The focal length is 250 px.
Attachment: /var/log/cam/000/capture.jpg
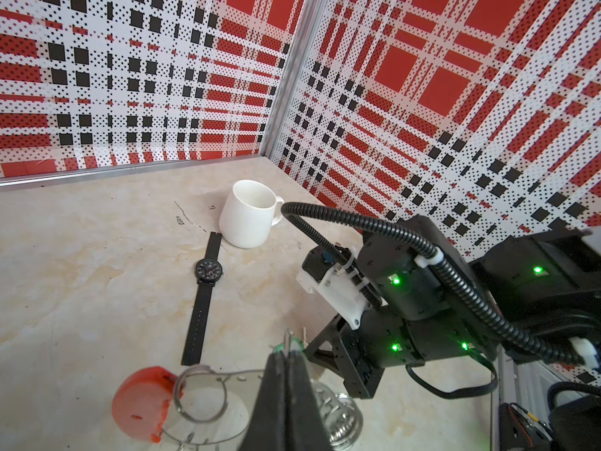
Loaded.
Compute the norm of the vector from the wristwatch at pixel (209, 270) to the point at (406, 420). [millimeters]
334 millimetres
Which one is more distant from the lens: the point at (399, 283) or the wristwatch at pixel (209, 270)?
the wristwatch at pixel (209, 270)
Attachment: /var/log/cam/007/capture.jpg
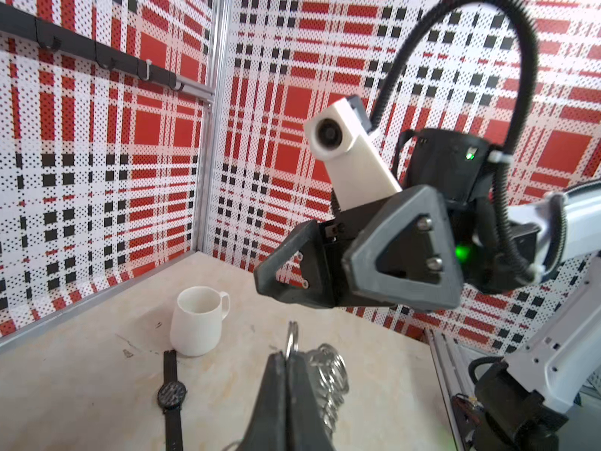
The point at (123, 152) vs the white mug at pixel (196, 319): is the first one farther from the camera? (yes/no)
yes
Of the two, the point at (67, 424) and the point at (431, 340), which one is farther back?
the point at (431, 340)
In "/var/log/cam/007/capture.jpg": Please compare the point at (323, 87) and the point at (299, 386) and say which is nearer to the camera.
the point at (299, 386)
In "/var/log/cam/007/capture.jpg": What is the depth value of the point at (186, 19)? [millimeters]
575 millimetres
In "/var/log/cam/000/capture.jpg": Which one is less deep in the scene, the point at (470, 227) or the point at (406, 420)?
the point at (406, 420)
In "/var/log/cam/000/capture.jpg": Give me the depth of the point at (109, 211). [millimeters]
391 millimetres
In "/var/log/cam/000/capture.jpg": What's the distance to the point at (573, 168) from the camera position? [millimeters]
473 millimetres
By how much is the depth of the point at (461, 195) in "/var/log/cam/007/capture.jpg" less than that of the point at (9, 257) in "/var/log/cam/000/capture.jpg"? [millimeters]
65 millimetres
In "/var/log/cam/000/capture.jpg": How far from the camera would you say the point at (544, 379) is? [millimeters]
525 millimetres
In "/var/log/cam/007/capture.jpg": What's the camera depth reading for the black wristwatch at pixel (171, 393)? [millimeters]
378 millimetres
